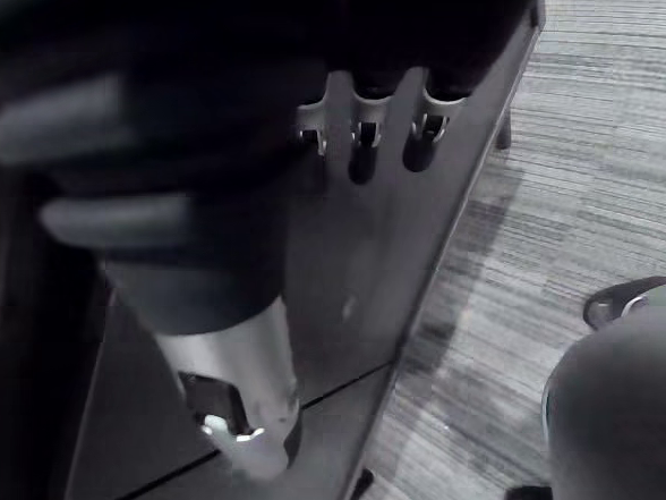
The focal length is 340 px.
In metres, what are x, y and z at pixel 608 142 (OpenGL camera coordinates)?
(0.390, 0.152, -0.521)

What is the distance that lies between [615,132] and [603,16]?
177 mm

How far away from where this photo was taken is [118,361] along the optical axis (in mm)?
116

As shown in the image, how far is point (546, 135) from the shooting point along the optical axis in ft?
1.84

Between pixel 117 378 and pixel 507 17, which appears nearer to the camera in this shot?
pixel 507 17

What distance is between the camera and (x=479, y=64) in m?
0.08

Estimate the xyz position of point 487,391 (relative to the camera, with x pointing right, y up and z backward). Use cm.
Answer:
(24.8, -23.0, -56.6)

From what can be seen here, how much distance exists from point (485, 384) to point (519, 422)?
0.07 m

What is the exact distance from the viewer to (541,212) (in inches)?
21.73

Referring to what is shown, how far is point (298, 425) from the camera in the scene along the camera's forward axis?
0.241 feet

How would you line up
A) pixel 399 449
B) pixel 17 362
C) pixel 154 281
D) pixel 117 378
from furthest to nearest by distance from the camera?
1. pixel 399 449
2. pixel 117 378
3. pixel 17 362
4. pixel 154 281

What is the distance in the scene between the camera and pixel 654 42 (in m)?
0.51

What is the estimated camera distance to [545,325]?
54.1 cm

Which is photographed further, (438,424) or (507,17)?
(438,424)

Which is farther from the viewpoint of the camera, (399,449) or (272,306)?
(399,449)

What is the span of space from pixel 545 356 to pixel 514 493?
0.22m

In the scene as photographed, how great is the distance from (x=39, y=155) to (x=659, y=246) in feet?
2.14

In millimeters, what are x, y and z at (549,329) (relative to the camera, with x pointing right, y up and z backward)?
(324, -120, -537)

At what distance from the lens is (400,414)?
0.64 meters

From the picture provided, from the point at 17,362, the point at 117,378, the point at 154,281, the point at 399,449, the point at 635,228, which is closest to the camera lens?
the point at 154,281

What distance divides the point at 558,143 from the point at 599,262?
0.19 metres

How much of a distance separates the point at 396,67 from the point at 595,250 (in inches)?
22.68

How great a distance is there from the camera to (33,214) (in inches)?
3.27
